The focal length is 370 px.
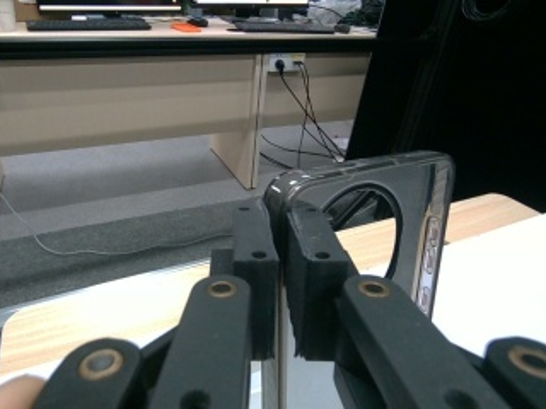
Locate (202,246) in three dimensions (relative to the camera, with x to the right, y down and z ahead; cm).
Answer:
(-29.5, 17.3, 152.1)

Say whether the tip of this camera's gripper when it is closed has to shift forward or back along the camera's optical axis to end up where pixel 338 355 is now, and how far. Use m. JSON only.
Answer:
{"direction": "back", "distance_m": 0.035}

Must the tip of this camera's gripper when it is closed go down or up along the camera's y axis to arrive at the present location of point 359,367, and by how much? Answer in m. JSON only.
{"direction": "down", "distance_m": 0.023}

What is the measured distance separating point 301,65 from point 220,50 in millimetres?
711

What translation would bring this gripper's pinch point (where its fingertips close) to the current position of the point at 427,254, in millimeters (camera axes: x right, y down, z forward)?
(73, 16, 68)

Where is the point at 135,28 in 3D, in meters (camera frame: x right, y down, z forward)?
(-0.529, -0.681, 1.384)

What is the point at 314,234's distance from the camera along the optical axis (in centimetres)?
9.0

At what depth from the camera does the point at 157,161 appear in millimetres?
2125

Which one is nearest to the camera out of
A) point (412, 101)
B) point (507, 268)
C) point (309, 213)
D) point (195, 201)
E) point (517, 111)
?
point (309, 213)

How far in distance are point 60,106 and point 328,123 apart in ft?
4.417

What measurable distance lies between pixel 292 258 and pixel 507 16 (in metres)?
1.400

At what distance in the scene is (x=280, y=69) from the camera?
1.614m

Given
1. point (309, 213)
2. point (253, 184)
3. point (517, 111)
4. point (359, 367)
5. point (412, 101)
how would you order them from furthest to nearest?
1. point (253, 184)
2. point (412, 101)
3. point (517, 111)
4. point (309, 213)
5. point (359, 367)

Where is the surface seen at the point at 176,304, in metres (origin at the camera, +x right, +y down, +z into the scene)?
(-0.107, 0.111, 0.403)

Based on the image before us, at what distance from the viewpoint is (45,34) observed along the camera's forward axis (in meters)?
1.103

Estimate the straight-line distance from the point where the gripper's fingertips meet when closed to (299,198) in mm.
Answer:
13

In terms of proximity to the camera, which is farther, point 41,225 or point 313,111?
point 313,111

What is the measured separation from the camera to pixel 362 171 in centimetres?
13.9

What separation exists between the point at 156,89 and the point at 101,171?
0.741m

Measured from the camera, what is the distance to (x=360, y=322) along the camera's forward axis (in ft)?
0.212

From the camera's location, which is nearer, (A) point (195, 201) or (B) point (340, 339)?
(B) point (340, 339)

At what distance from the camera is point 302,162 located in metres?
2.193

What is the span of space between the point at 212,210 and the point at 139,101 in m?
0.588

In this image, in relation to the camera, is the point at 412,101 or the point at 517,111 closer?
the point at 517,111

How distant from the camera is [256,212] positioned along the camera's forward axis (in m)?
0.110

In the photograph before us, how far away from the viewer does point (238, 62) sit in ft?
5.097

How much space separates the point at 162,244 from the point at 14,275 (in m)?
0.544
